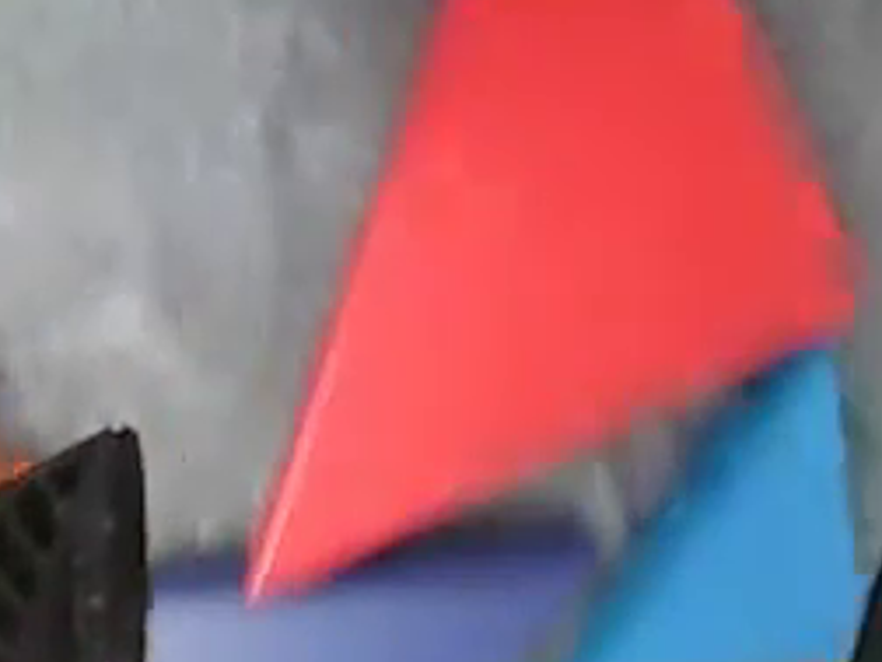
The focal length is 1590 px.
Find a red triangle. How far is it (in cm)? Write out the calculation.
Pixel: (600, 236)
Edge pixels: (406, 117), (853, 268)
Size in pixels = sqrt((853 - 406)^2 + (268 - 117)^2) = 472 px
Physical size: about 4.6 cm
Distance from the camera = focal length * physical size / size in pixels = 1590 * 4.6 / 472 = 15.5 cm
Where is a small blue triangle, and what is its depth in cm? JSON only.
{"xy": [740, 597], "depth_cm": 16.0}
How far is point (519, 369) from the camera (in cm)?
15.8
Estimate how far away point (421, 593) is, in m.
0.165
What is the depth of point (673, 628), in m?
0.162
